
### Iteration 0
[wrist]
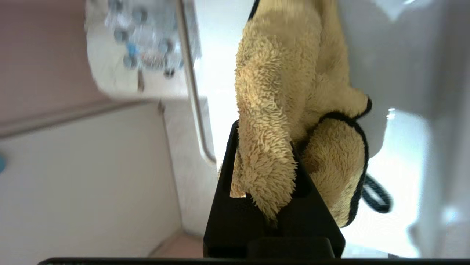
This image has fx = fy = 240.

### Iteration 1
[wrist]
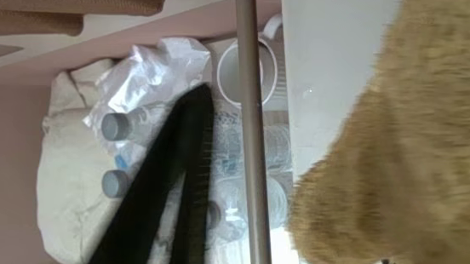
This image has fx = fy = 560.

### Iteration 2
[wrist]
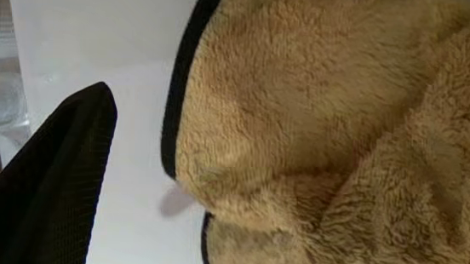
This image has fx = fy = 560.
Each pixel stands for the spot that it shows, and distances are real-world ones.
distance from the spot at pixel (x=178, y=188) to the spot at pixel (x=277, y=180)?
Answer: 61mm
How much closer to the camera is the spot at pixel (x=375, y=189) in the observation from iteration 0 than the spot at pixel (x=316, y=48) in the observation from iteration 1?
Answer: 49mm
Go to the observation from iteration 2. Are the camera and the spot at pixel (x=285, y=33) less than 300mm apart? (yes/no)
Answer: Yes
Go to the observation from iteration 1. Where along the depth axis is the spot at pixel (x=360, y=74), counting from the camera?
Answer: 251mm
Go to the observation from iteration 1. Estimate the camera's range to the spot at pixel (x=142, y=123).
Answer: 696mm
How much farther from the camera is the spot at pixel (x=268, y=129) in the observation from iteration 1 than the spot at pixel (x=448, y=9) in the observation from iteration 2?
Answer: 533mm
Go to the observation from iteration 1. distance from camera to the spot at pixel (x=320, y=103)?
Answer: 266mm
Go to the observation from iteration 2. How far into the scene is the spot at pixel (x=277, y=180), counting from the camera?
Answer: 187mm
